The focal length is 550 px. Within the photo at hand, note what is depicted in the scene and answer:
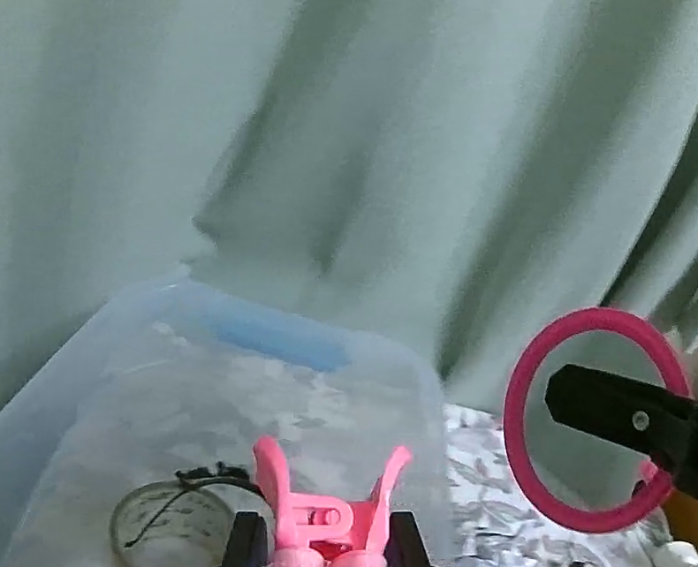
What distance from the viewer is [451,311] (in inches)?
22.15

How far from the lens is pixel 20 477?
0.693ft

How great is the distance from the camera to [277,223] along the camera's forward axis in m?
0.517

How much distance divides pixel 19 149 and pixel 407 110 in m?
0.315

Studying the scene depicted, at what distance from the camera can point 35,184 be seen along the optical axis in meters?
0.390

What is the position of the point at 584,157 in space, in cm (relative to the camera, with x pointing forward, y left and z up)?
(44.7, -20.9, 12.0)

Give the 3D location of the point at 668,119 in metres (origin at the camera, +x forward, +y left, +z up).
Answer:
(0.410, -0.282, 0.159)

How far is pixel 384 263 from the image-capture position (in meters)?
0.510

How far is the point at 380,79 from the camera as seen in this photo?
1.395 feet

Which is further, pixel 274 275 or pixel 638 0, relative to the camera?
pixel 274 275

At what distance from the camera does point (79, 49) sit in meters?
0.349

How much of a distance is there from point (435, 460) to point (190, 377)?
0.326 m

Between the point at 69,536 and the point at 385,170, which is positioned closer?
the point at 69,536

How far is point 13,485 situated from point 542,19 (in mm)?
510

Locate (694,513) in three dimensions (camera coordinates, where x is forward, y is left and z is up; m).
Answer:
(0.496, -0.410, -0.243)

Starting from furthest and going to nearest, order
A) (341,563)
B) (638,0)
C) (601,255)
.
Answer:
(601,255)
(638,0)
(341,563)

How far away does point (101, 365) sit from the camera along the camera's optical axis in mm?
296

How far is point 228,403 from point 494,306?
0.913ft

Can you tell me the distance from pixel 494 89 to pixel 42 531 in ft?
1.647

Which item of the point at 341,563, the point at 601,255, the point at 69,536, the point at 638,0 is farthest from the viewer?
the point at 601,255

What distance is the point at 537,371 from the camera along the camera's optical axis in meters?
0.184

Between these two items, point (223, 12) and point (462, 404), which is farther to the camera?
point (462, 404)

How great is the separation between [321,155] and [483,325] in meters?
0.232
